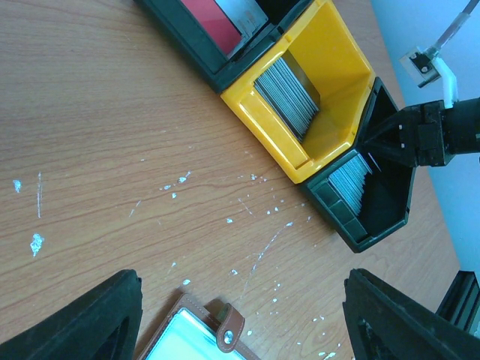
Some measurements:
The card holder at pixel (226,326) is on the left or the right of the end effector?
left
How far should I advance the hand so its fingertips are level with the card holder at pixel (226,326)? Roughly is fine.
~9 cm
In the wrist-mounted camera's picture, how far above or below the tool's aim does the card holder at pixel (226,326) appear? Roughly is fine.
down 13 cm
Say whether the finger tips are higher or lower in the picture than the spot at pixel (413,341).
higher
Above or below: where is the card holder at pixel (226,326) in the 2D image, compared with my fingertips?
below
